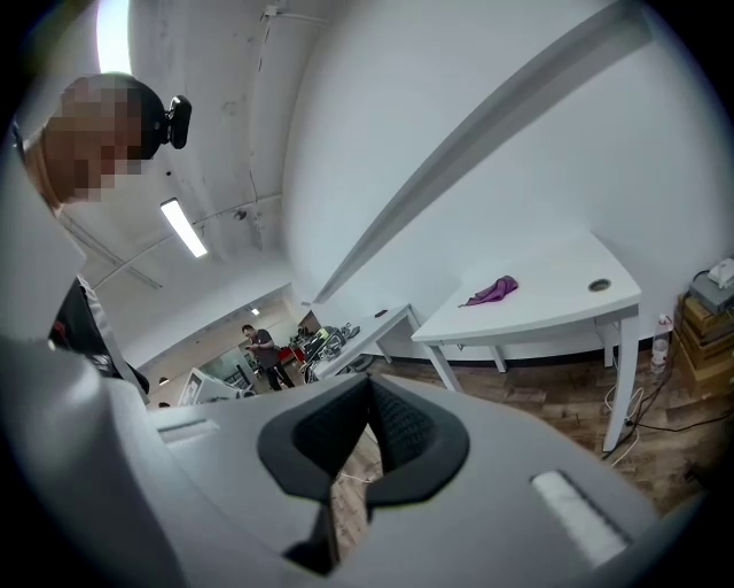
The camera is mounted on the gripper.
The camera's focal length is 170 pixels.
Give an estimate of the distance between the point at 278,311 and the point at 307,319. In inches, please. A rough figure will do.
~42 in
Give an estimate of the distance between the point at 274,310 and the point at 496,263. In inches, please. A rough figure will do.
~211 in
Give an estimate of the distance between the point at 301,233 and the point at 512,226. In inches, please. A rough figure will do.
~96 in
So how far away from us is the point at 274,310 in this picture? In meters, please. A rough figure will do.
The camera is 4.76 m from the point at 274,310.
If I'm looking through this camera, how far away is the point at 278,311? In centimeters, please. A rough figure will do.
About 480 cm.
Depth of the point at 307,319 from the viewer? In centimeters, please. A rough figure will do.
About 458 cm from the camera.
